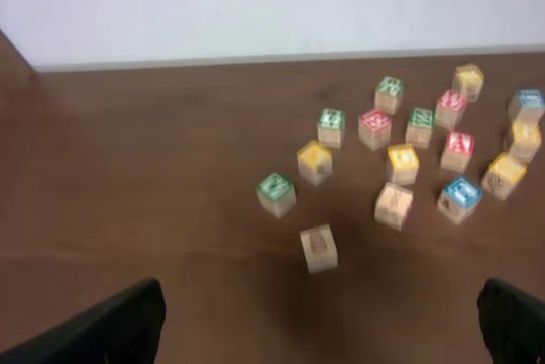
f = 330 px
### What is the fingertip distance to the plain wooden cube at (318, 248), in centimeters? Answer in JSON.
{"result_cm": 21.9}

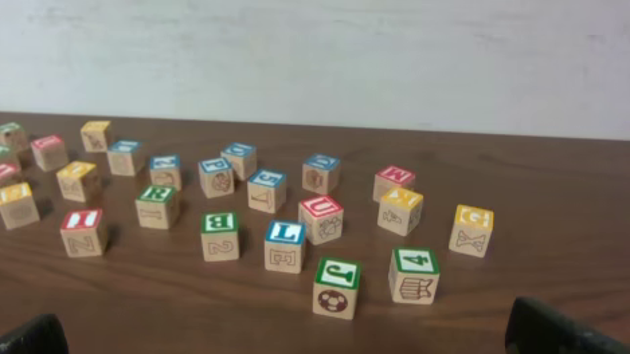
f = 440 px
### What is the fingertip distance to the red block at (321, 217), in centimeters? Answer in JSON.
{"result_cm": 28.8}

